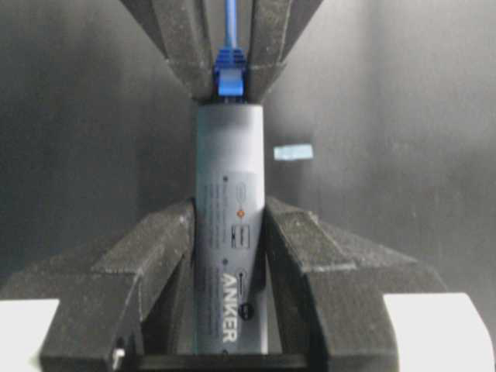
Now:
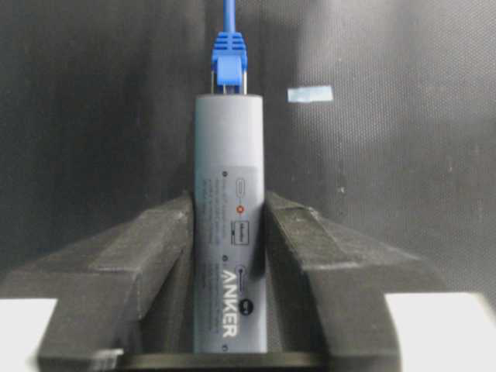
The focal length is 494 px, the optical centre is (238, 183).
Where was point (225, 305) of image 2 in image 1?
moved
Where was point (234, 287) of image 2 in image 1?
moved
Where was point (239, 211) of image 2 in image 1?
moved
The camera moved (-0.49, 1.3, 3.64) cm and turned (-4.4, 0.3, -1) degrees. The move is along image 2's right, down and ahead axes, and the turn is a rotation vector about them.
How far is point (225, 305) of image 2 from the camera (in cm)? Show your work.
Same point in image 1: it moved, so can't triangulate
Estimated depth ≈ 13.8 cm
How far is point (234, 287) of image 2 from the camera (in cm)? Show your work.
Same point in image 1: it moved, so can't triangulate
Estimated depth ≈ 13.9 cm
